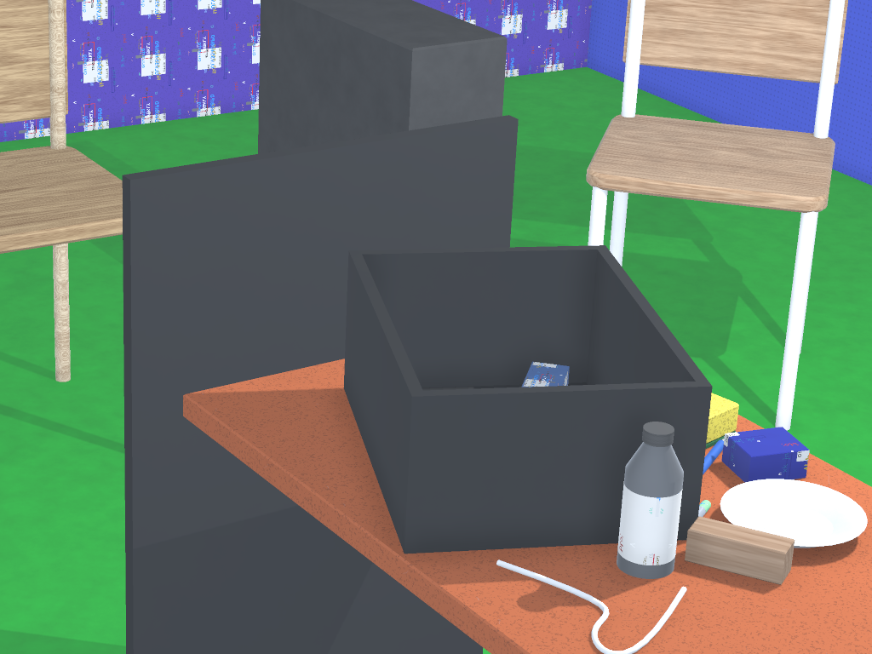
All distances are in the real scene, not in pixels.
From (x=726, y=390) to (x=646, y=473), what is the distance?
6.892 ft

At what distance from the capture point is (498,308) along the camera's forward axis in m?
2.399

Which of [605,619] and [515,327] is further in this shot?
[515,327]

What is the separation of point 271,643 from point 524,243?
7.162 ft

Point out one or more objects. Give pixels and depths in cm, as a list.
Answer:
- plate [794, 511]: 217.2 cm
- block [739, 550]: 203.8 cm

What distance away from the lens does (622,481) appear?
2069 mm

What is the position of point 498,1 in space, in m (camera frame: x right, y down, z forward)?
(0.180, -0.935, 5.985)

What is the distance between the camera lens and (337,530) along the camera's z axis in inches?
84.23

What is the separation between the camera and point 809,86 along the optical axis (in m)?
5.446

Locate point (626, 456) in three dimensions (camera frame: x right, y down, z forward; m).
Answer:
(0.188, 0.128, 2.059)

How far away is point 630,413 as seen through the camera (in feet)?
6.697

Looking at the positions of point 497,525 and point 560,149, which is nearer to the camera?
point 497,525

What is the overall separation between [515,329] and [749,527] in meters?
0.422

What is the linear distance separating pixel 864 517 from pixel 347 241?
0.766m

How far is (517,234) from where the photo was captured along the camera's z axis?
4837 mm

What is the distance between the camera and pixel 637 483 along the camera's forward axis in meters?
1.999

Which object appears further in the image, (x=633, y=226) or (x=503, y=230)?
(x=633, y=226)

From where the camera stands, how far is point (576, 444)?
204.3 centimetres
